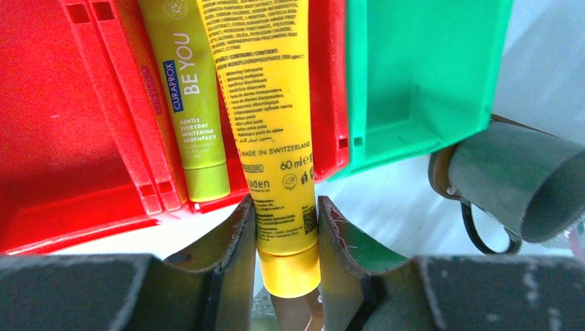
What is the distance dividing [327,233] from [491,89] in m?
0.19

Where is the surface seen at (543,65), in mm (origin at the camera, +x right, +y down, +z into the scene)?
(285, -114, 332)

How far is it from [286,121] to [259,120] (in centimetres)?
1.0

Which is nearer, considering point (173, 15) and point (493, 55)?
point (173, 15)

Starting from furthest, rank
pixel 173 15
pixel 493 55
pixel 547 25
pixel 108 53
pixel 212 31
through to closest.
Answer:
pixel 547 25 → pixel 493 55 → pixel 173 15 → pixel 108 53 → pixel 212 31

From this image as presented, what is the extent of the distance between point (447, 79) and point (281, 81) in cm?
19.8

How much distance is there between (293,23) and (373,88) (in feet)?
0.63

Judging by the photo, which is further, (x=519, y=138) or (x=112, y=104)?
(x=519, y=138)

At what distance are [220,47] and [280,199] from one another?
0.06m

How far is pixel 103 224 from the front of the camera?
206 millimetres

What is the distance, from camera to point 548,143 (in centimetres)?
23.9

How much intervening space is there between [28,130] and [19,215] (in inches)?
2.49

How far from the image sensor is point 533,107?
354 millimetres

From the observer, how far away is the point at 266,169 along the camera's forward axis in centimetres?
11.7

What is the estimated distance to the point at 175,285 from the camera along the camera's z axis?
4.4cm

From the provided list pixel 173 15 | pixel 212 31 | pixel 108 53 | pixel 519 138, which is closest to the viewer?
pixel 212 31

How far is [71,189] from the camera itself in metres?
0.22

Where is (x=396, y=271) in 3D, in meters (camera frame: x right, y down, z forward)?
(0.014, 0.015, 0.041)

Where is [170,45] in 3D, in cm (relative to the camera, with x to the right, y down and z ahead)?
(-7.6, -7.5, 18.6)

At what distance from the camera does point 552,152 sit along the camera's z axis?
0.23m

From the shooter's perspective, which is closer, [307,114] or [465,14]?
[307,114]

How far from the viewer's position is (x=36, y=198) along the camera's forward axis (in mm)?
218

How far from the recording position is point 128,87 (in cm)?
14.2
